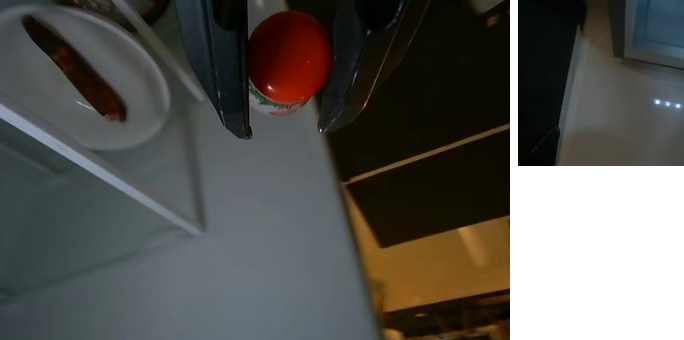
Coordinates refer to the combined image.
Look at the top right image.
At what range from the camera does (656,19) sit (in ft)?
1.322

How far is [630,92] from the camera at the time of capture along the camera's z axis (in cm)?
55.1

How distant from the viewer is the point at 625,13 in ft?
1.226

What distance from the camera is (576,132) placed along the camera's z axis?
21.42 inches

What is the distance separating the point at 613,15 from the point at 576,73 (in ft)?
0.702

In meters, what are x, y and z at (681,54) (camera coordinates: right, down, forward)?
(0.149, -0.051, 0.475)

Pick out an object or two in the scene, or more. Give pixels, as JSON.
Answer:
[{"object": "floor", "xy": [628, 118]}]

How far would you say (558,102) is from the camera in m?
0.549

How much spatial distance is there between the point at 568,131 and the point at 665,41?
0.874 ft

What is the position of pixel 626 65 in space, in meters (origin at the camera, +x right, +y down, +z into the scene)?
(0.056, -0.036, 0.563)

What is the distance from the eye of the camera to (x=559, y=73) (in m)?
0.562

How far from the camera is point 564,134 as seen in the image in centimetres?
54.4

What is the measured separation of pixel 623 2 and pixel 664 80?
0.243 meters

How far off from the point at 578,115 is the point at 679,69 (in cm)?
23.4

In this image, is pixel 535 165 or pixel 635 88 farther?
pixel 635 88

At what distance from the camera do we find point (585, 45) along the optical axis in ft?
1.910
